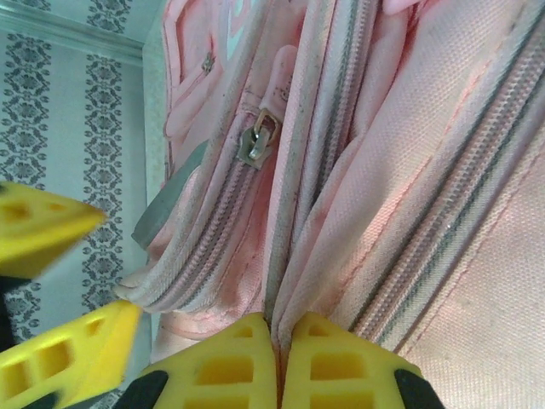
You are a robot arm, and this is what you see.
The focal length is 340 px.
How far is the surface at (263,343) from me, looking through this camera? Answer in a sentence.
It's about 2.9 inches away.
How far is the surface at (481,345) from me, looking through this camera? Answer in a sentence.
It's about 3.6 inches away.
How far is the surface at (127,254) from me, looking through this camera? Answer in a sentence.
It's about 26.3 inches away.
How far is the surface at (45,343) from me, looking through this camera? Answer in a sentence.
It's about 4.5 inches away.
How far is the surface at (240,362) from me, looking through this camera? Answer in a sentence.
It's about 2.7 inches away.
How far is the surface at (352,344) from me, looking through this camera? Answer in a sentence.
It's about 2.9 inches away.
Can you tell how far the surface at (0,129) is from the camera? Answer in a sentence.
It's 23.6 inches away.
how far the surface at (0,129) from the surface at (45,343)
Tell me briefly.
Close to 26.1 inches.
